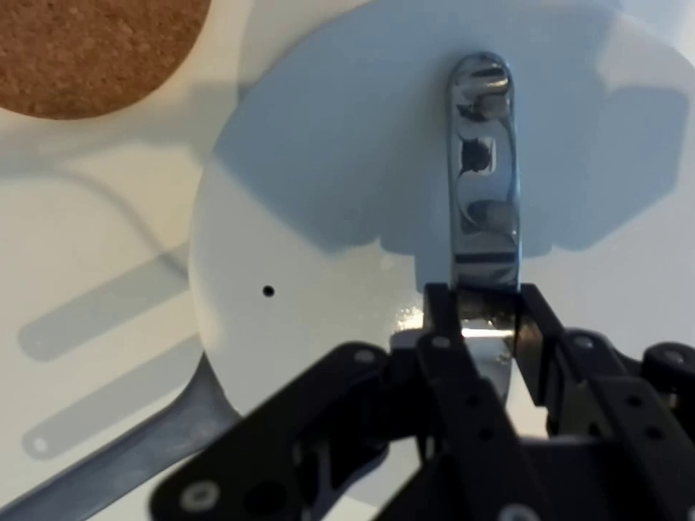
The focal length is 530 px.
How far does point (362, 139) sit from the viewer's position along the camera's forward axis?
17.1 centimetres

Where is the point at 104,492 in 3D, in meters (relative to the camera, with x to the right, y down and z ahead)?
(-0.101, 0.097, 0.230)

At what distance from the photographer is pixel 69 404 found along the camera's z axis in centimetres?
36.6

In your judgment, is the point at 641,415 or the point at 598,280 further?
the point at 598,280

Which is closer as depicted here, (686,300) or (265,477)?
(265,477)

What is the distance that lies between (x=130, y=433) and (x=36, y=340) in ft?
0.539

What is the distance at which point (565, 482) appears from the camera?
0.275 ft

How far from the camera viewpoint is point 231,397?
8.41 inches

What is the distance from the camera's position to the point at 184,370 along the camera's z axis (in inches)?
13.80

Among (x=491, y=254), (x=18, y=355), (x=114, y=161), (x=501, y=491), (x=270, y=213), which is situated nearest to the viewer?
(x=501, y=491)

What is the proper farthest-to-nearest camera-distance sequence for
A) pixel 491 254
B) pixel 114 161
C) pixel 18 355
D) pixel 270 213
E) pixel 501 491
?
pixel 18 355, pixel 114 161, pixel 270 213, pixel 491 254, pixel 501 491

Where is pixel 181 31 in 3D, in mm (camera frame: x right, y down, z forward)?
(-87, -120, 286)

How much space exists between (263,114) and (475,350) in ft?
0.329

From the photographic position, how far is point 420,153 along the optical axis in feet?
0.562

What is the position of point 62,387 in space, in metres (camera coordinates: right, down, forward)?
(-0.186, 0.083, 0.362)

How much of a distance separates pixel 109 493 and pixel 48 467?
0.191m

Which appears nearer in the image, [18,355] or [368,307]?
[368,307]

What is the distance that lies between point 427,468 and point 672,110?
141 mm

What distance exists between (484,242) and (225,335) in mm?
103

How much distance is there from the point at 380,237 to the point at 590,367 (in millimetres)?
88

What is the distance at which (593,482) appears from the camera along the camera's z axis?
3.29 inches

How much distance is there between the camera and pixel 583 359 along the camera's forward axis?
4.58 inches

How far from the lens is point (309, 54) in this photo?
163 mm
